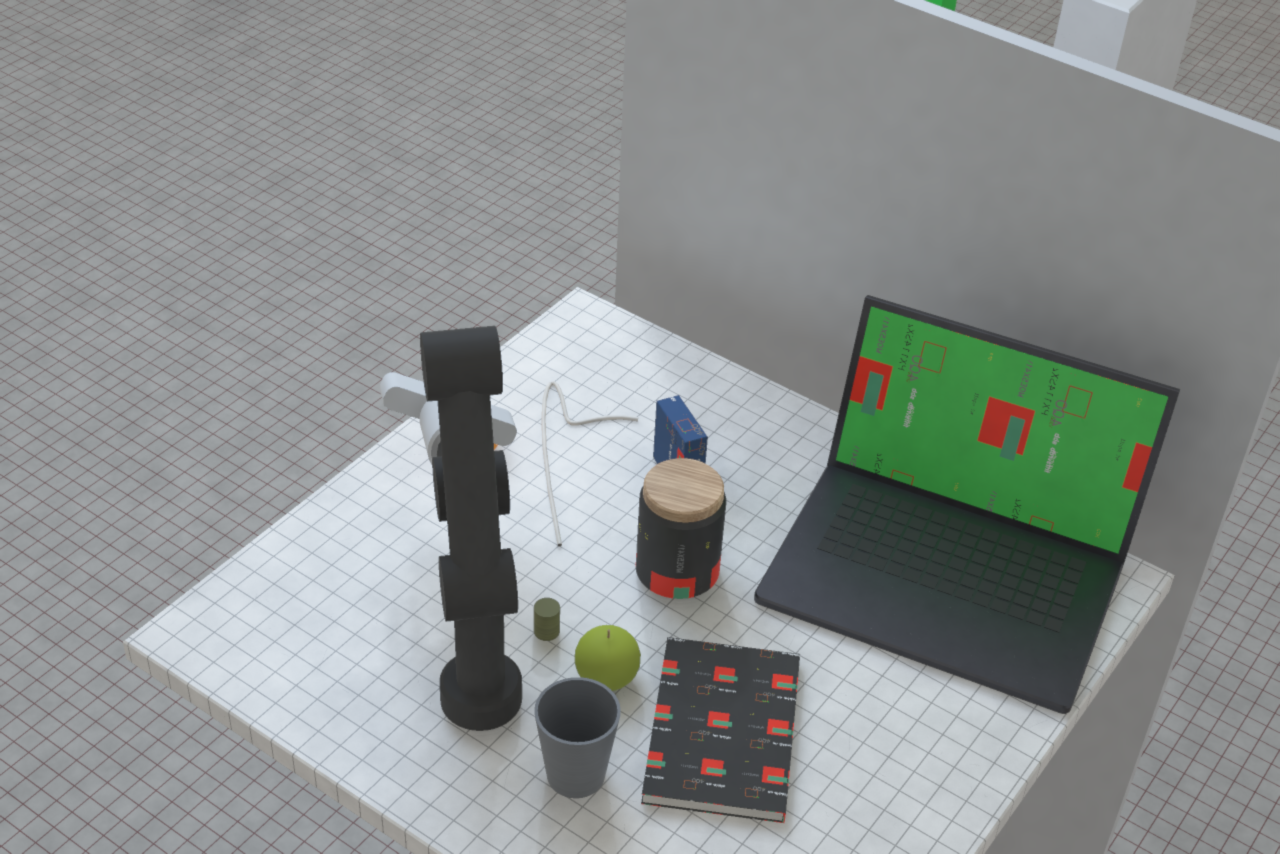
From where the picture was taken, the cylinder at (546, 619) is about 1.8 m away.
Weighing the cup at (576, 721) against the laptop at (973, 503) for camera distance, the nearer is the cup.
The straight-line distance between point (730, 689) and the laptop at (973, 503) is 0.4 m.
